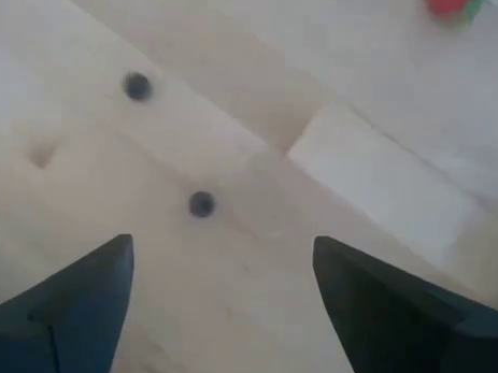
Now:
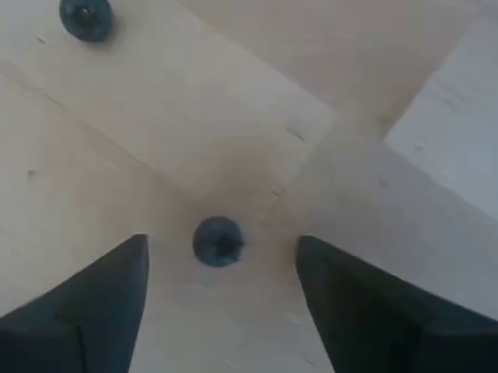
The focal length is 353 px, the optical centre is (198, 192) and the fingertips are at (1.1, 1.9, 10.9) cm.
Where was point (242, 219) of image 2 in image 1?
[215, 192]
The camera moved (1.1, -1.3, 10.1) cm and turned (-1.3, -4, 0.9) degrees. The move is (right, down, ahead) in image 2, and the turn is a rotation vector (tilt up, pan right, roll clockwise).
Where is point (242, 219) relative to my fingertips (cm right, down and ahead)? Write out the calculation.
Same point in image 1: (215, 192)
Lens distortion: small
With the camera's turn undone = (215, 192) rotated by (1.3, 4, -0.9) degrees = (240, 183)
Disparity in y = 183 − 219 = -36 px
Pixels from centre = 183 − 192 = -9 px
Depth = (focal length × move down − pixels from centre × move ahead) / disparity = (353 × (-1.3) − (-9) × 10.1) / (-36) = (-458.9 − (-90.9)) / (-36) = -368 / (-36) = 10.2 cm
Right of the camera = (x − centre x) × depth / focal length = (242 − 198) × 10.2 / 353 = 1.3 cm
Down from the camera = (y − centre y) × depth / focal length = (219 − 192) × 10.2 / 353 = 0.8 cm
Offset = (right, down, depth) − fingertips = (1.3, 0.8, 10.2) − (1.1, 1.9, 10.9) = (0.2, -1.1, -0.7) cm
Between the fingers? maybe
